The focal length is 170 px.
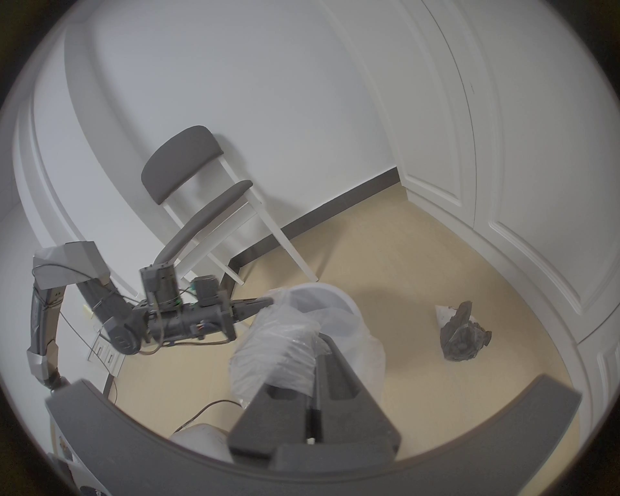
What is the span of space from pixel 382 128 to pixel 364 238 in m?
0.586

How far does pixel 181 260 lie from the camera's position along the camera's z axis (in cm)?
41.2

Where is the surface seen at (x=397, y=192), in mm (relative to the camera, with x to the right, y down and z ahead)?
(466, -296, 797)

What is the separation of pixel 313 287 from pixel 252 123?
30.53 inches

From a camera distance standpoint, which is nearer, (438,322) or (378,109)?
(438,322)

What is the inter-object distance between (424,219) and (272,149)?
73.9 cm

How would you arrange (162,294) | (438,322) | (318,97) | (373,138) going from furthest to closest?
(373,138) > (318,97) > (438,322) > (162,294)

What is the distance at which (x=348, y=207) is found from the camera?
3.049 ft

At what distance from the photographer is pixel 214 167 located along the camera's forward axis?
72.4 centimetres

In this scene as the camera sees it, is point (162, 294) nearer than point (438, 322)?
Yes

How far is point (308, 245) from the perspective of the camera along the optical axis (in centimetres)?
86.2

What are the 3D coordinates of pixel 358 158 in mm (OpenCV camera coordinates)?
(255, -465, 780)

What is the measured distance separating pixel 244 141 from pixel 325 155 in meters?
0.394

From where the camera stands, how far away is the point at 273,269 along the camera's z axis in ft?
2.855

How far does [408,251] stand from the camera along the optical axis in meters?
0.524

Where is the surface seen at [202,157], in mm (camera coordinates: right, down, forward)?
(-467, -397, 594)

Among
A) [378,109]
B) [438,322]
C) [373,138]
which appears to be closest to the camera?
[438,322]

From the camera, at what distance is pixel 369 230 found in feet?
2.328

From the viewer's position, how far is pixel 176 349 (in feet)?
2.575

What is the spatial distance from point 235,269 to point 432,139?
1149 millimetres

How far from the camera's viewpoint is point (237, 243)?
38.84 inches

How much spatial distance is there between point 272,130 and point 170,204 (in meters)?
0.605

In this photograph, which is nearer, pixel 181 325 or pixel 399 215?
pixel 181 325
